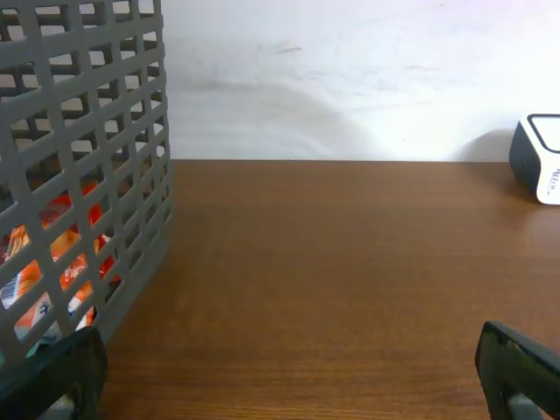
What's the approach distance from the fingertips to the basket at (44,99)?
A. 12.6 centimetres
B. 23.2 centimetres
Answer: A.
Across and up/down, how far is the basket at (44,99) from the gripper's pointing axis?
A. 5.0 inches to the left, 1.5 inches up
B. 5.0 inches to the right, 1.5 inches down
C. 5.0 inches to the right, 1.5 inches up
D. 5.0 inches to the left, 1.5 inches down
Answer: A.
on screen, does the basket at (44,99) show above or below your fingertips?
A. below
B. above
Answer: B.
